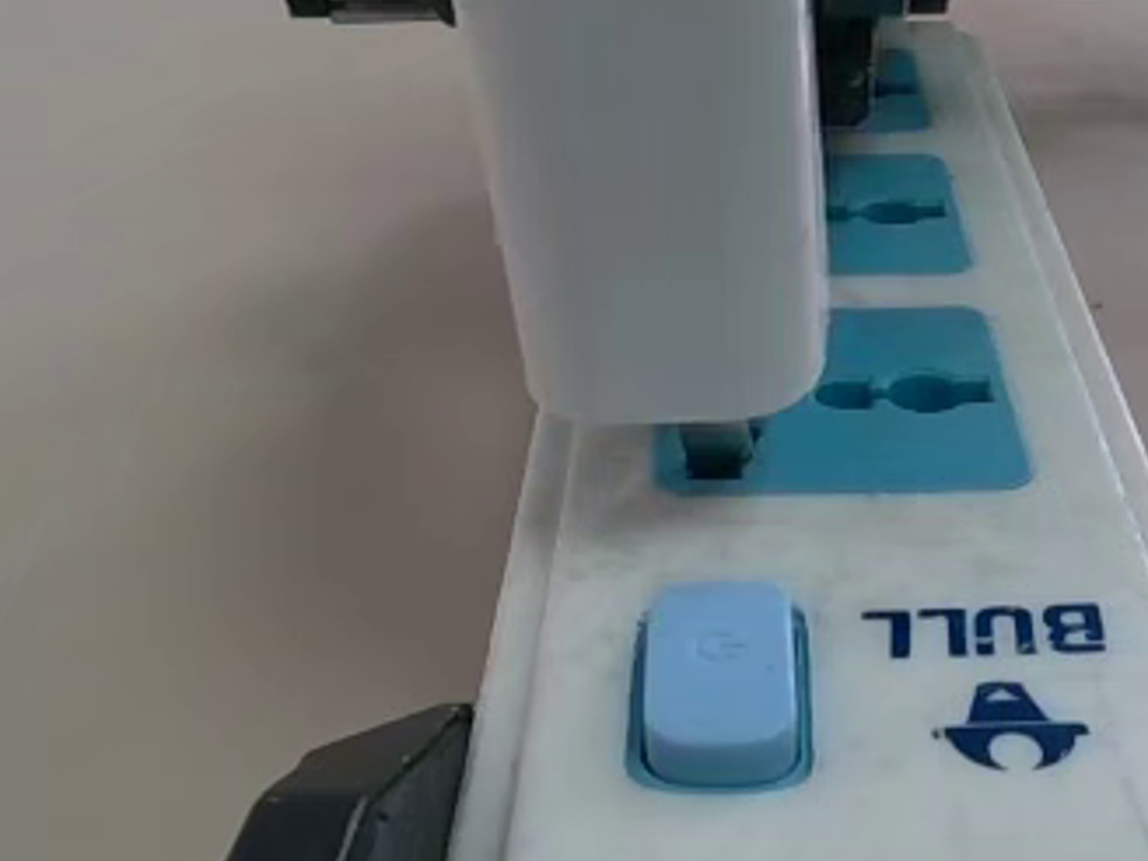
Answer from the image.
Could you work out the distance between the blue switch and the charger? 38 millimetres.
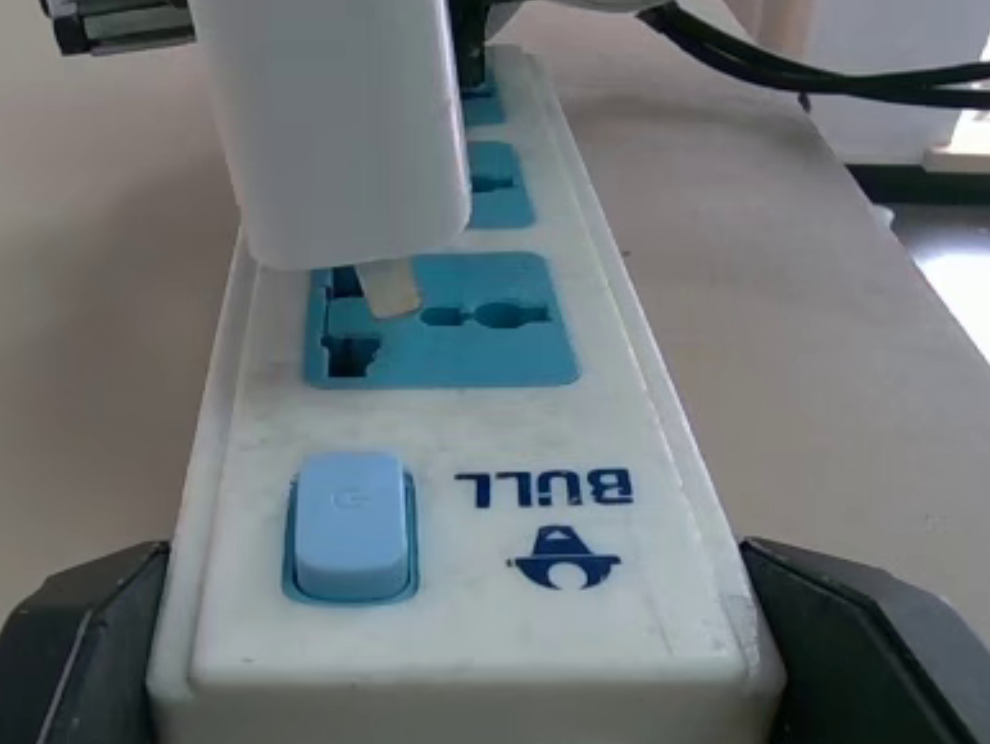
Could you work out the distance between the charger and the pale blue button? 43 millimetres.
